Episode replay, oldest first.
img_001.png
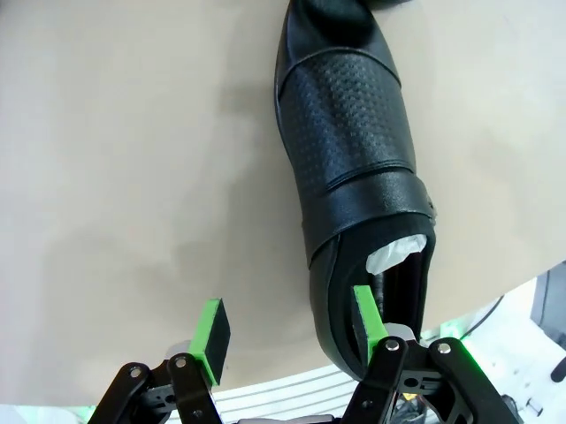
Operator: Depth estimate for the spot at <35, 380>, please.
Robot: approximately 23.6 cm
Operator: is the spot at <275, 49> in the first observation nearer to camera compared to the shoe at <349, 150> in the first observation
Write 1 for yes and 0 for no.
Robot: 0
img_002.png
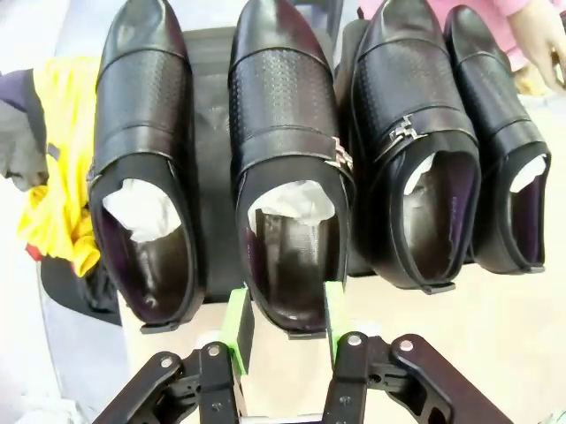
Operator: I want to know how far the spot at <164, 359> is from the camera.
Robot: approximately 9.2 cm
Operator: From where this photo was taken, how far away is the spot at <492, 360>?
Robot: approximately 37.7 cm
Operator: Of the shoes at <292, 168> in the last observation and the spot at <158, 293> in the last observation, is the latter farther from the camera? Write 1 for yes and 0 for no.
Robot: 1
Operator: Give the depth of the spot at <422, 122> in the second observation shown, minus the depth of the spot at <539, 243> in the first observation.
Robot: -8.7 cm
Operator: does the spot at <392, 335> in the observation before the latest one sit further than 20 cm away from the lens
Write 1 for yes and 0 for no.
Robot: 0
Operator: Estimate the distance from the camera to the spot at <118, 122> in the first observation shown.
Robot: approximately 19.4 cm
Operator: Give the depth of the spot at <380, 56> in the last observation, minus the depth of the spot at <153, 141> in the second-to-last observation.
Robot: 3.5 cm
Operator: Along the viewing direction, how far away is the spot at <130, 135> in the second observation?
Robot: approximately 18.1 cm
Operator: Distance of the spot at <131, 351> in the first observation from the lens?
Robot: approximately 24.3 cm
